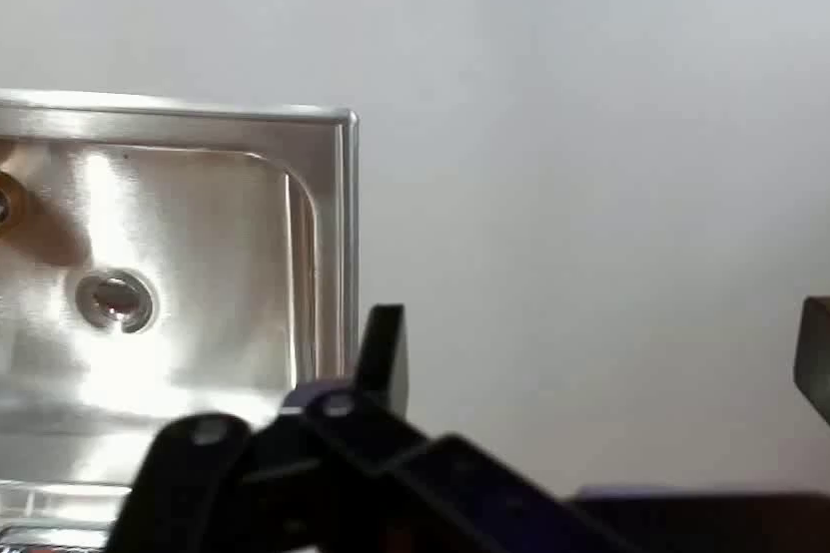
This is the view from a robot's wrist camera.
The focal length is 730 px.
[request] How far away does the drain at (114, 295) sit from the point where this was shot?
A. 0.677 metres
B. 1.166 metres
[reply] A
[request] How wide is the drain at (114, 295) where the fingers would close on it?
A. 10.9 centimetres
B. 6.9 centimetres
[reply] B
